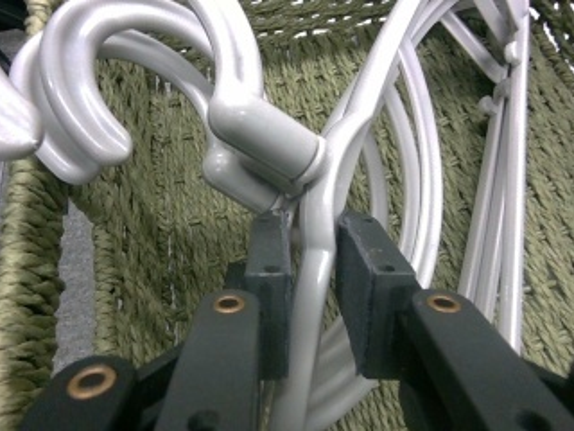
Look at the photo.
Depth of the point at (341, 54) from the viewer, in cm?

About 24.7 cm from the camera.

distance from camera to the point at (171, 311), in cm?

Its depth is about 18.6 cm.

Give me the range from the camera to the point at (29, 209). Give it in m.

0.073 m.

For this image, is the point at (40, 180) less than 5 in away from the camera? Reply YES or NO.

YES

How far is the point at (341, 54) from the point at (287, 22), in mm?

Roughly 39 mm.

